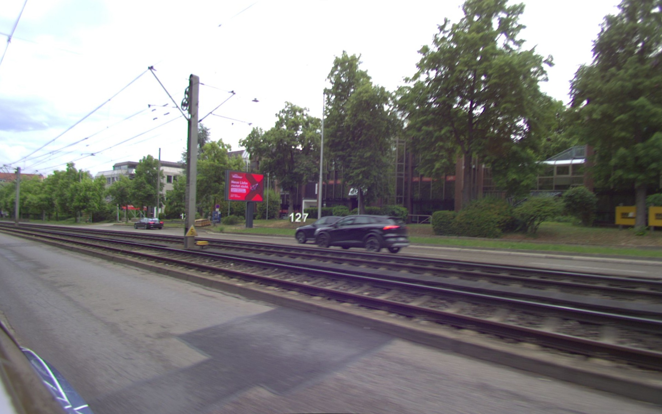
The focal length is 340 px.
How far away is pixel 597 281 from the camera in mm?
7494

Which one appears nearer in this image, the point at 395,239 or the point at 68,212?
the point at 395,239

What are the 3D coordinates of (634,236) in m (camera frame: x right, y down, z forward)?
(15.66, 1.50, 17.45)

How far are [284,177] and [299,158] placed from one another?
3.26m

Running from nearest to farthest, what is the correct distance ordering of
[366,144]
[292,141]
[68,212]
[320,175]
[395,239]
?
1. [395,239]
2. [366,144]
3. [320,175]
4. [292,141]
5. [68,212]

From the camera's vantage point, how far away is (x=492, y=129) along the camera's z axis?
20.6 m

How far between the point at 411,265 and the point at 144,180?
50.2 meters

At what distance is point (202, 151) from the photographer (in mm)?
61231

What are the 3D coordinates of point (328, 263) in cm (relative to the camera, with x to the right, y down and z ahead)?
(9, 171, 1059)

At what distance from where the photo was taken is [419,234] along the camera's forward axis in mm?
12913

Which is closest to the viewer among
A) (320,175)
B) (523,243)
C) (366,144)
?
(523,243)

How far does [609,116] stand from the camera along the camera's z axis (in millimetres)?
17782

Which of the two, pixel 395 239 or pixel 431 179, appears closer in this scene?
pixel 395 239

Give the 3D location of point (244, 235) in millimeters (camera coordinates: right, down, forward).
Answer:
(-7117, 2481, 30181)

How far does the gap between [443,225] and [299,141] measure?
55.4 ft

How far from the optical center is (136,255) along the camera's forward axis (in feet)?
46.1

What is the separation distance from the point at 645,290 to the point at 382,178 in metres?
21.3

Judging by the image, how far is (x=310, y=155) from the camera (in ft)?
109

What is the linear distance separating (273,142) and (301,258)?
70.7ft

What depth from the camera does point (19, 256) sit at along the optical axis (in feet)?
45.4

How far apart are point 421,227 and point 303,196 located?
41.9m

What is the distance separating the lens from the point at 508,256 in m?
15.1

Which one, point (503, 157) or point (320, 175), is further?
point (320, 175)
